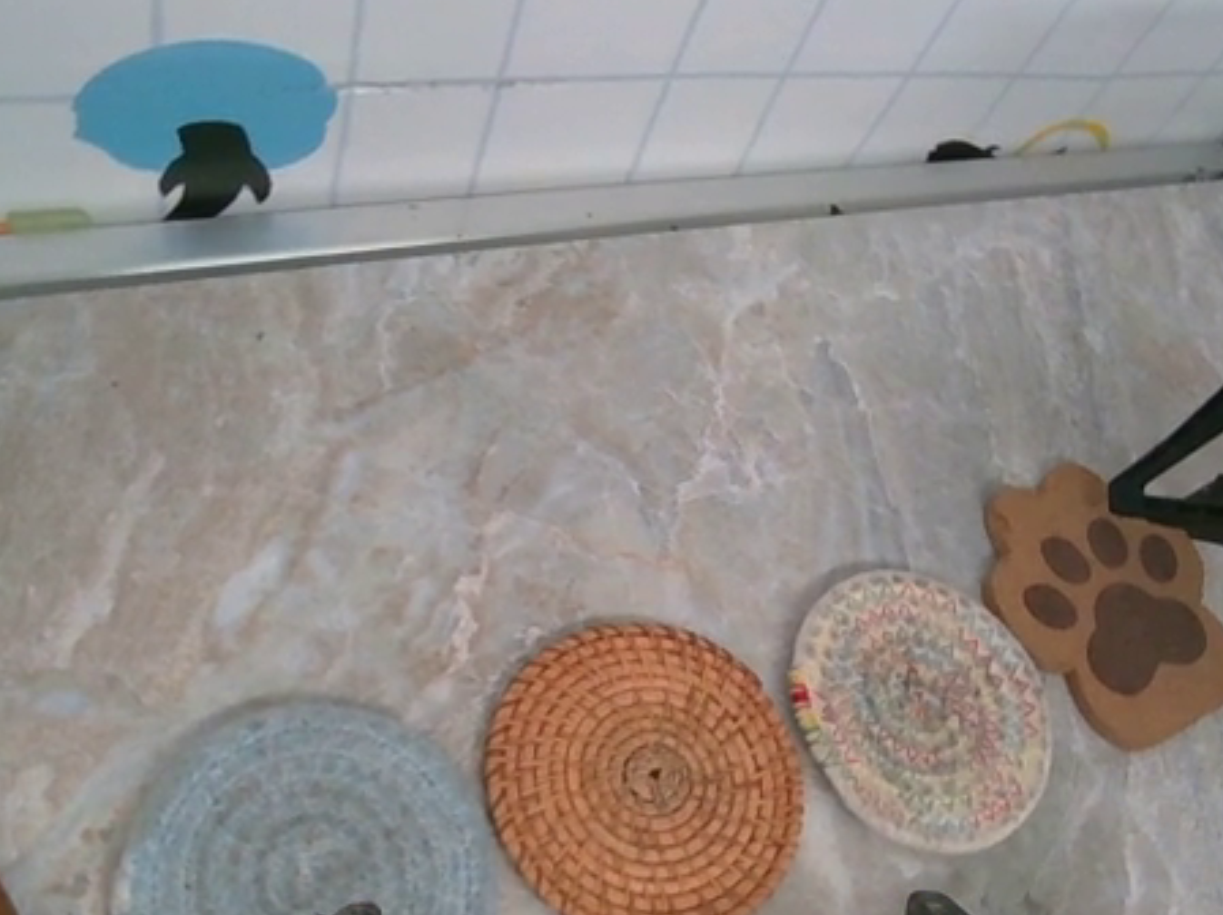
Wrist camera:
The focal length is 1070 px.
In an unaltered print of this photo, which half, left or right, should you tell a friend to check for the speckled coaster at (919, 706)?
right
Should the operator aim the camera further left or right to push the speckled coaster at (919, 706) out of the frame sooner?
left
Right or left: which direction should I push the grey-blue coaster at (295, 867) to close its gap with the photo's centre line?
right
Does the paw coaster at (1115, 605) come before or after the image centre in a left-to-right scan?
after
